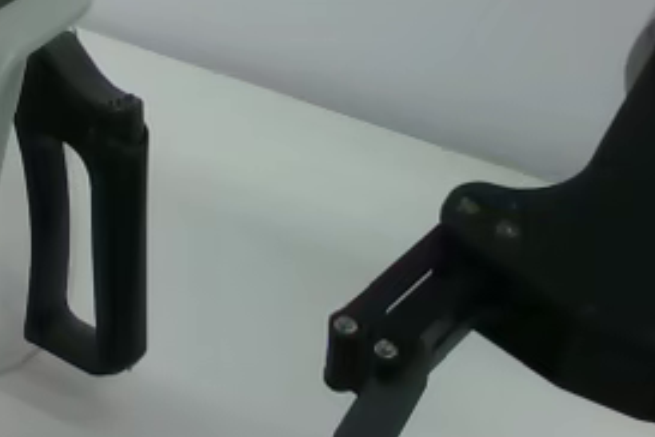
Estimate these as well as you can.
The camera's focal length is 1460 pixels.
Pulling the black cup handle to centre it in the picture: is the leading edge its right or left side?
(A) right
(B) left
A
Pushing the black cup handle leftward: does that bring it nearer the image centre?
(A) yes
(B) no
B
